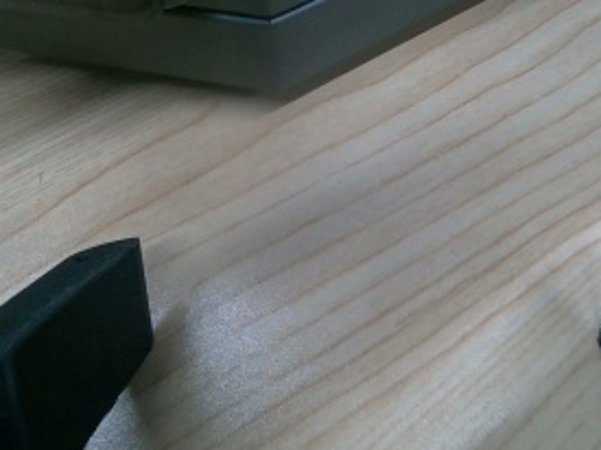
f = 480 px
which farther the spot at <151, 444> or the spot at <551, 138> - The spot at <551, 138>
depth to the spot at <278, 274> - 11.6 centimetres
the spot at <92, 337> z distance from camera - 7.3 centimetres
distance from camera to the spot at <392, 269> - 11.5 centimetres
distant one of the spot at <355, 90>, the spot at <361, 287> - The spot at <355, 90>
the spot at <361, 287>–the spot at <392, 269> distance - 0.9 centimetres
